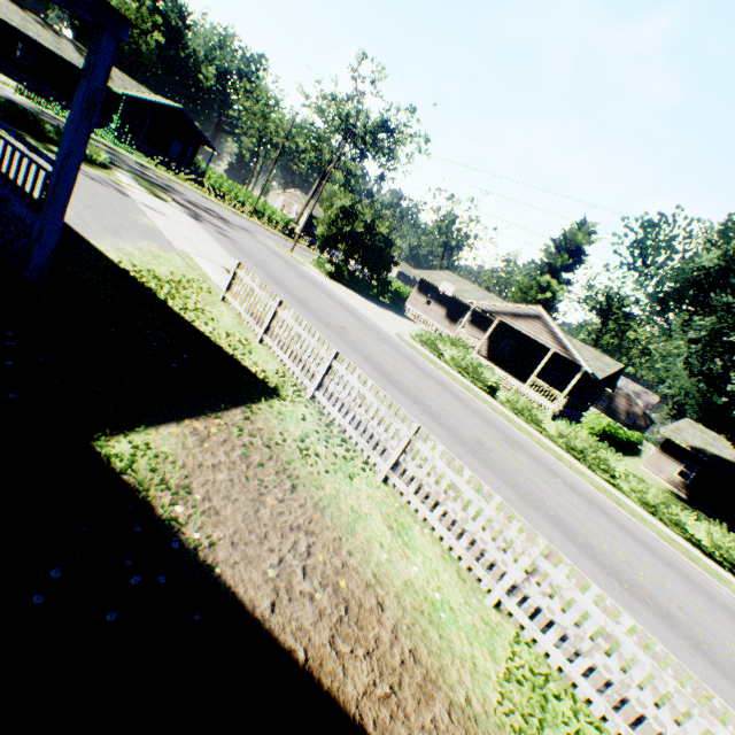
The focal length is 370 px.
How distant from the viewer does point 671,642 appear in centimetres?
733

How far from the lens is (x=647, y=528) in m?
13.9

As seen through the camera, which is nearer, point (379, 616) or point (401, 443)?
point (379, 616)

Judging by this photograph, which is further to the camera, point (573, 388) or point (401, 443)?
point (573, 388)

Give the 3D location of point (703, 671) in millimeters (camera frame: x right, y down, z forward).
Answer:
(6413, 5799, 7016)

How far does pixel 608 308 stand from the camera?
58219 mm

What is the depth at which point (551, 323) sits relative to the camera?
27.4 metres

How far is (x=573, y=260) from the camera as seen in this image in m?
43.8

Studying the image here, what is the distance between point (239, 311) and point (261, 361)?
102 inches

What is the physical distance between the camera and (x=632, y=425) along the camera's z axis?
64.1m

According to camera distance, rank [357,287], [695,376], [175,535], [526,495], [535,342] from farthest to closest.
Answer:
[357,287]
[535,342]
[695,376]
[526,495]
[175,535]

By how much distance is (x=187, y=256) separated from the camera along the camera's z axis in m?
13.0

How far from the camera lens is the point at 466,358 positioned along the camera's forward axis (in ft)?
76.0

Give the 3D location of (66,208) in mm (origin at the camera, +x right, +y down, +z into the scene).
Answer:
(-5050, -2665, 6156)

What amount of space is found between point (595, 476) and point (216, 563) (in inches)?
747

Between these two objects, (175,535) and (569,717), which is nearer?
(175,535)

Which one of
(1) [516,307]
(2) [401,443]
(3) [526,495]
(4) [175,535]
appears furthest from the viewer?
(1) [516,307]

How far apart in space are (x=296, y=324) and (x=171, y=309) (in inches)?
111

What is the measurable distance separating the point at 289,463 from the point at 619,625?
4.75 metres

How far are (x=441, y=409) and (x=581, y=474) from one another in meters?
7.82

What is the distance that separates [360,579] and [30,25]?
5909 cm

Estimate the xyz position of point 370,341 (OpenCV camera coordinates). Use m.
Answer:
(0.14, -1.23, 17.55)

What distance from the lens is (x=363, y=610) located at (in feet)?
13.5
